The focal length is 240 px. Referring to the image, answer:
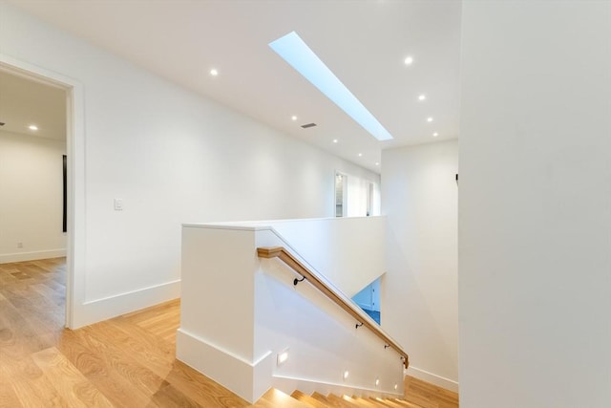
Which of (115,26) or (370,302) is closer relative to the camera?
(115,26)

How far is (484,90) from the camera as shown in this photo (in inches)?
33.9

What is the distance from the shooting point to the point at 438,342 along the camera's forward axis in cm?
509

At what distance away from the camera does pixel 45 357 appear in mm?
1735

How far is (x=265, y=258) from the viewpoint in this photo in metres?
1.50

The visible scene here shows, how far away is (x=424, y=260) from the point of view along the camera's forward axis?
5285 mm

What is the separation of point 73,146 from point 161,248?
133 centimetres

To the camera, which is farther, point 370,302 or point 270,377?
point 370,302

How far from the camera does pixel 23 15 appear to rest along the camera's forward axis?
1.96m

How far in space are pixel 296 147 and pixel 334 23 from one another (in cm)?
345

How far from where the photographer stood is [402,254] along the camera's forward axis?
551 centimetres

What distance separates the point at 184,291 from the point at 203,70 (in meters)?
2.45

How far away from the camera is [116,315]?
245 cm

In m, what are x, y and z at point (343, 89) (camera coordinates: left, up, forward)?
(-0.60, 1.83, 3.83)

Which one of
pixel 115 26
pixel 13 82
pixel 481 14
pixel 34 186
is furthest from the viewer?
pixel 34 186

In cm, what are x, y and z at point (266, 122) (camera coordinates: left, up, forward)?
(72, 152, 448)

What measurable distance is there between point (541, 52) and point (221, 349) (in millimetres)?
2087

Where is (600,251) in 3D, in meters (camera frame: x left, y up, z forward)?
(-0.85, -0.14, 0.69)

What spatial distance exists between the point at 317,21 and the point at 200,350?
2.69 meters

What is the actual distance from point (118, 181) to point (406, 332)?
19.8 feet

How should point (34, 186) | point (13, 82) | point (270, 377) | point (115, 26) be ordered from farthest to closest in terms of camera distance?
point (34, 186)
point (13, 82)
point (115, 26)
point (270, 377)

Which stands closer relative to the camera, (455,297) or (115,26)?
(115,26)

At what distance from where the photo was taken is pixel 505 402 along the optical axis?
2.74 feet
